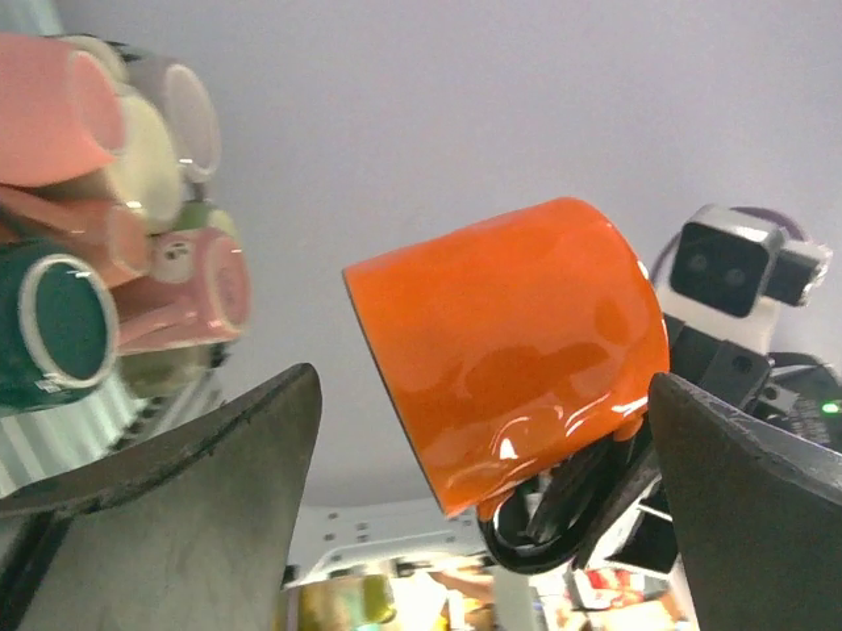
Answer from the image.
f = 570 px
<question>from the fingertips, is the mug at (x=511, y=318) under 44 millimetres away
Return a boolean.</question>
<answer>True</answer>
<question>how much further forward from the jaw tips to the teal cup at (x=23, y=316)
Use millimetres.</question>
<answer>Around 78 millimetres forward.</answer>
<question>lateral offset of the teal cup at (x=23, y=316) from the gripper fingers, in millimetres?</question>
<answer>205 millimetres to the left.</answer>
